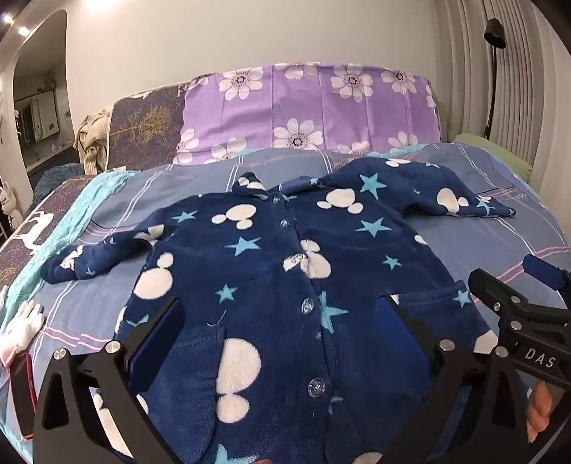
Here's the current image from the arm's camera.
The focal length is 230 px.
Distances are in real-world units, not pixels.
The segment joining the point at (179, 149) and the point at (278, 133) has a length of fifty centimetres.
A string stretched from the point at (448, 158) to the point at (96, 241) would measure one hundred nineteen centimetres.
Measured in 3D, the distance from the point at (212, 348) to the point at (349, 391) is thirteen centimetres.
The distance from the camera to the point at (212, 348) comes out to nineteen centimetres.
When the point at (448, 158) and the point at (96, 241) are compared by camera distance, the farther is the point at (448, 158).
